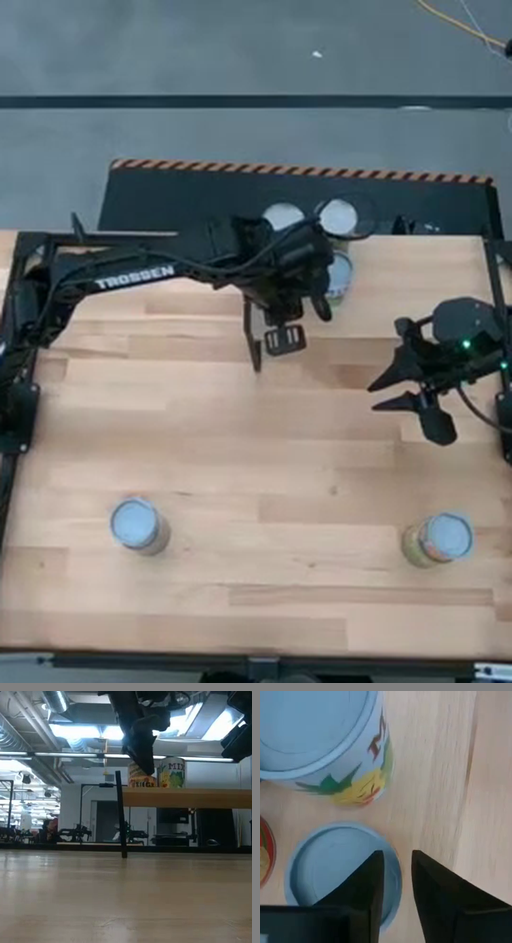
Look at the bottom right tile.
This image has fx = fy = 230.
Operator: Measure the gap from the fingertips to the colourful mix can seen at column 289, row 734. A rough figure will do.
Robot: 7 cm
Operator: What's the spacing between the jaw tips and the pale-lidded can seen at column 328, row 869? A rough figure will do.
Robot: 5 cm
